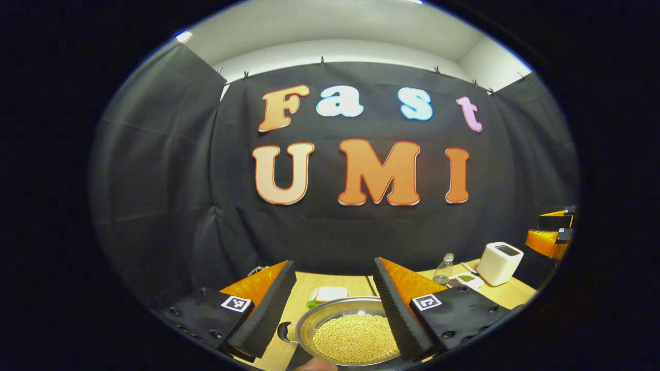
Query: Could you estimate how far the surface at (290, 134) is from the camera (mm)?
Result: 724 mm.
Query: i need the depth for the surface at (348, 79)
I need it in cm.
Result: 70.9 cm.
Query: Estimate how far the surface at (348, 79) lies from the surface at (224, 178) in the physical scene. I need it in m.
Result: 0.902 m.
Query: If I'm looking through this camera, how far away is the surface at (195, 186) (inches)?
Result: 24.7 in.
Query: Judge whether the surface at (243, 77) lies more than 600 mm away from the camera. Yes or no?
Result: Yes.
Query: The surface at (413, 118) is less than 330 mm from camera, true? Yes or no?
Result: No.
